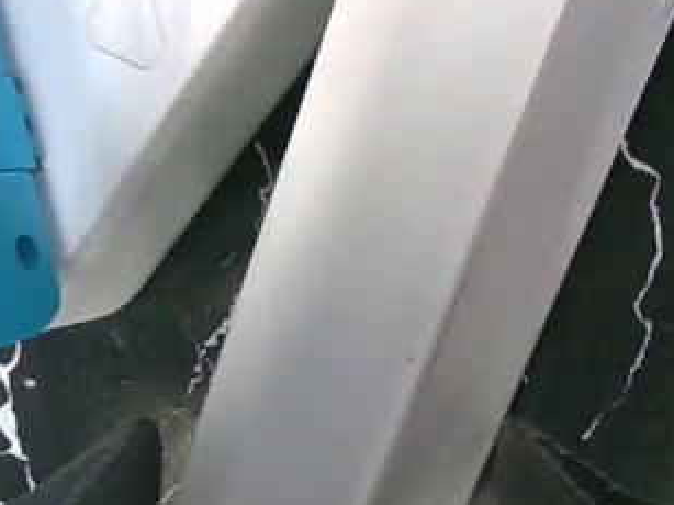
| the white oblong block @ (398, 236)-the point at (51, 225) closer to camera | the white oblong block @ (398, 236) |
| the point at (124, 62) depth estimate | 13 centimetres |
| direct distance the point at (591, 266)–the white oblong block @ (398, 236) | 6 centimetres |
